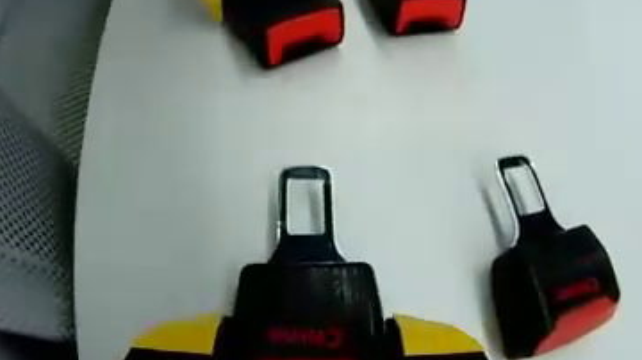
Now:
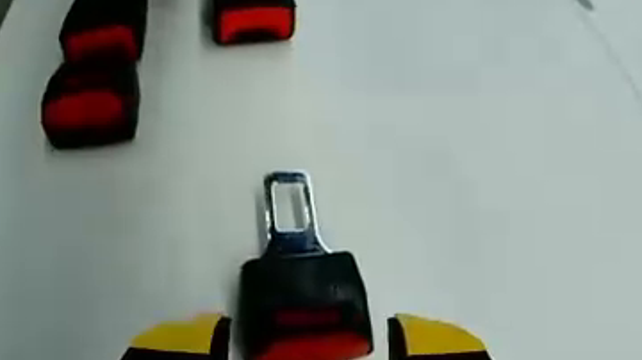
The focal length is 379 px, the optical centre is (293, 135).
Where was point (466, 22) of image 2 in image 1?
[579, 12]
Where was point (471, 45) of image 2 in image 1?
[591, 34]
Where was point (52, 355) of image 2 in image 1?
out of view
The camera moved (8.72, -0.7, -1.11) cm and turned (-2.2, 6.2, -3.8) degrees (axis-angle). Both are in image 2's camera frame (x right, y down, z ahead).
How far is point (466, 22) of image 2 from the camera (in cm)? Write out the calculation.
Same point in image 1: (579, 12)
Lens distortion: too large to triangulate
Estimated depth ≈ 28.8 cm
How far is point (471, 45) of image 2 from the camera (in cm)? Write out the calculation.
Same point in image 1: (591, 34)
Lens distortion: too large to triangulate
Estimated depth ≈ 27.2 cm
